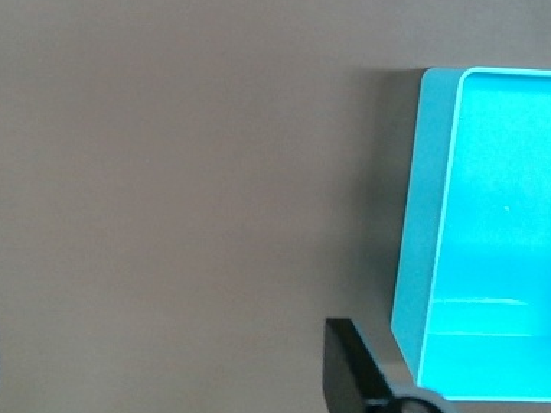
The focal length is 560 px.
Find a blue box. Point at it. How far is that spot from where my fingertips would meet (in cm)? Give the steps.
Where the fingertips would meet: at (165, 328), depth ≈ 16.4 cm
Blue box: at (527, 292), depth ≈ 62.5 cm
Forward = object depth − fingertip depth = 62.5 − 16.4 = 46.1 cm
Right of the fingertips ≈ 37.7 cm
Down from the fingertips ≈ 12.9 cm
Straight-line distance = √(forward² + right² + down²) = √(46.1² + 37.7² + 12.9²) = 60.9 cm
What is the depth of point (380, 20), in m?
0.558
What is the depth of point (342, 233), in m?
0.604
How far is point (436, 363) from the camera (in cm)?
57.7
